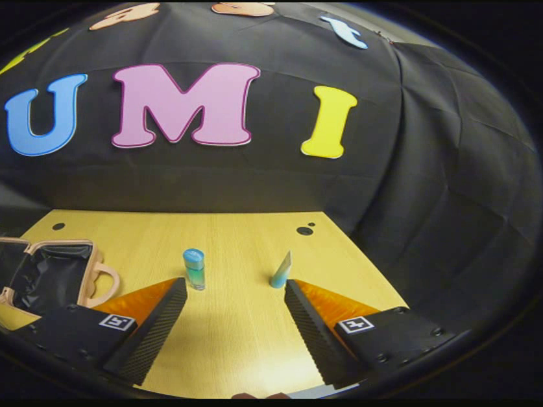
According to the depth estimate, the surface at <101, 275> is 0.294 m from the camera.
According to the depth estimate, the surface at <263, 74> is 0.388 m from the camera.
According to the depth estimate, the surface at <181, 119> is 0.406 m from the camera.
